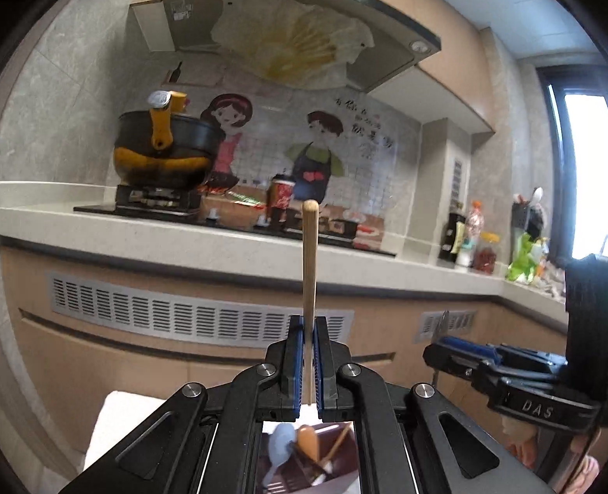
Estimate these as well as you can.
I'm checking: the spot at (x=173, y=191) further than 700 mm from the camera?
No

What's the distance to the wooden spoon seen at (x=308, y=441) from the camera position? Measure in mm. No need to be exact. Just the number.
233

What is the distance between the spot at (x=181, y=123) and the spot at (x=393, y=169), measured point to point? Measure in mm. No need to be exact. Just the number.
934

